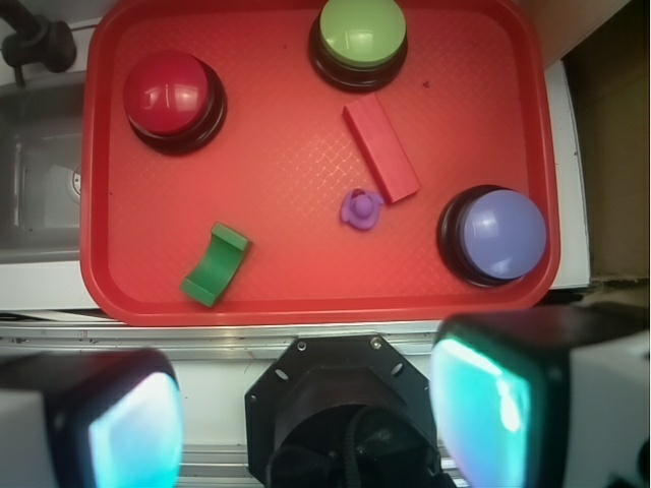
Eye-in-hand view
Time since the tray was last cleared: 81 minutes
Query: Work out how far the purple button at 499,234 is from the camera's viewpoint.
Result: 25.9 cm
Query: Give me the range from the camera to the tray at 294,173.
Result: 29.4 cm
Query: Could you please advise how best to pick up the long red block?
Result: Grip it gently across its narrow sides.
Query: How much distance lies between the purple button at 499,234 and the spot at 361,208, point to point?
Result: 11.1 cm
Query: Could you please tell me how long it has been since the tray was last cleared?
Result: It has been 81 minutes since the tray was last cleared.
Query: Does the spot at 361,208 fall at a range of less than 12 cm from the camera? Answer yes or no.
Result: No
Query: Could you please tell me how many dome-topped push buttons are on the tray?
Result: There are three dome-topped push buttons on the tray.
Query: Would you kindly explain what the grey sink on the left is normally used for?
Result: A sink is normally used for washing things such as hands or dishes.
